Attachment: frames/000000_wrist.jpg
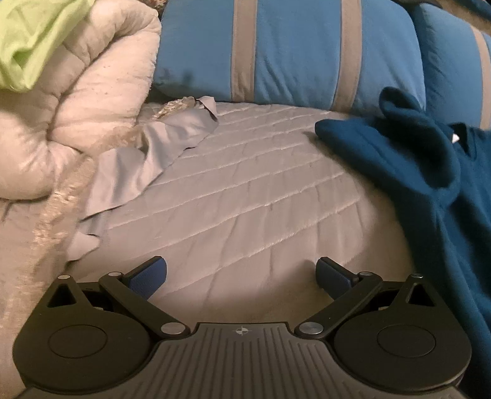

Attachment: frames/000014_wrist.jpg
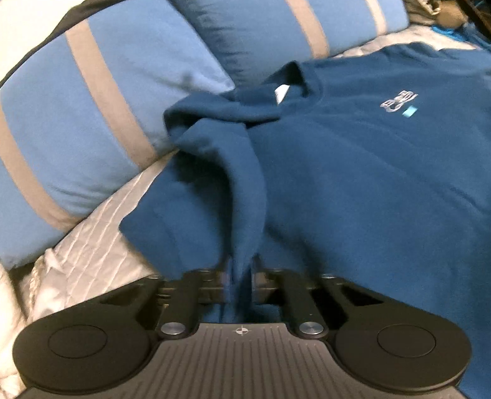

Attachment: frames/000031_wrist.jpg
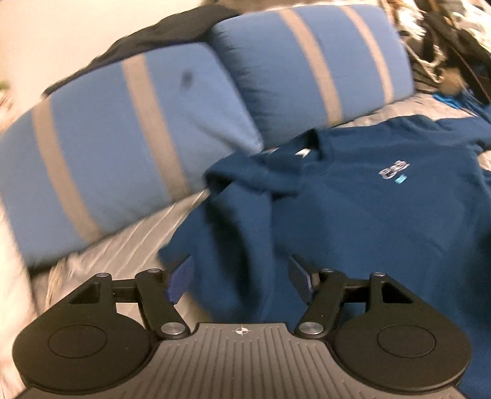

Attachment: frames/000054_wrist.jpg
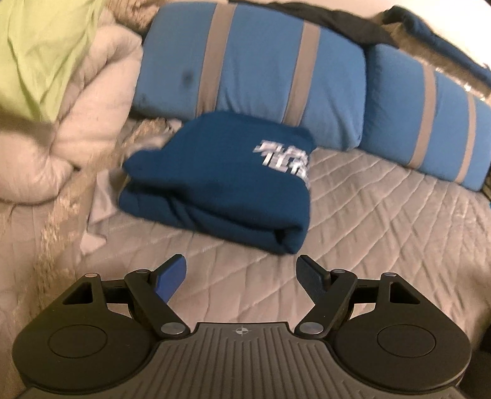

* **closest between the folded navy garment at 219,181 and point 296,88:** the folded navy garment at 219,181
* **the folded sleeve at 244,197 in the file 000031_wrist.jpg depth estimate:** 31.4 cm
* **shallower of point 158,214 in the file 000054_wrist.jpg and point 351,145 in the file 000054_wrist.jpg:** point 158,214 in the file 000054_wrist.jpg
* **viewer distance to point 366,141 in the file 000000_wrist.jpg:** 26.8 cm
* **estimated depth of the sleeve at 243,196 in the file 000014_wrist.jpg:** 15.6 cm
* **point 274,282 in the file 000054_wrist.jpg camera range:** 24.6 cm
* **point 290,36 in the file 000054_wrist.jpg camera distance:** 44.2 cm
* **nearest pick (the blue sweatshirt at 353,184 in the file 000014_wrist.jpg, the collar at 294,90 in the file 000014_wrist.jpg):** the blue sweatshirt
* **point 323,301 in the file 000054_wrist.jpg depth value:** 7.6 cm
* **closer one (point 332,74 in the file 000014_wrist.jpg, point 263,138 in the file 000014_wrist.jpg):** point 263,138 in the file 000014_wrist.jpg
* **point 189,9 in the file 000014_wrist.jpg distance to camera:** 30.5 cm
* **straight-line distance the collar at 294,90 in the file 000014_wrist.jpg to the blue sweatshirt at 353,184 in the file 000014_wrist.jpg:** 22.1 cm
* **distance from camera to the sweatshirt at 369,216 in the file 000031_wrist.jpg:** 27.0 cm
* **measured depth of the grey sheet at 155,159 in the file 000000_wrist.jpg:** 24.5 cm
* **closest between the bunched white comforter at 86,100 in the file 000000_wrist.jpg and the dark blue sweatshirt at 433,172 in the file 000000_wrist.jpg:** the dark blue sweatshirt
